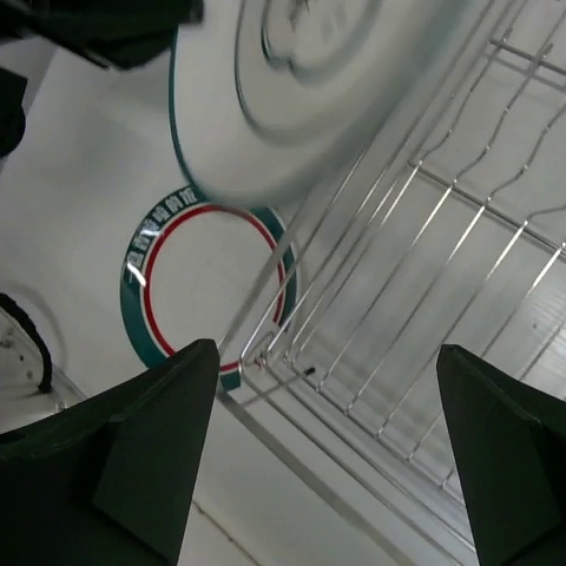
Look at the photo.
- Determine whether the dish rack near (521,206) is positioned to the right of the gripper in the frame.
- yes
- how far is the plate near (255,85) off the gripper centerline, left or right? (Unit: mm)
- 33 mm left or so.
- Tool tip moves 100 mm along its heading. Still short of the dish rack near (521,206) afterwards?
- yes
- Determine the axial distance between the fingertips and the plate near (255,85). (Unit: mm)
- About 139 mm.
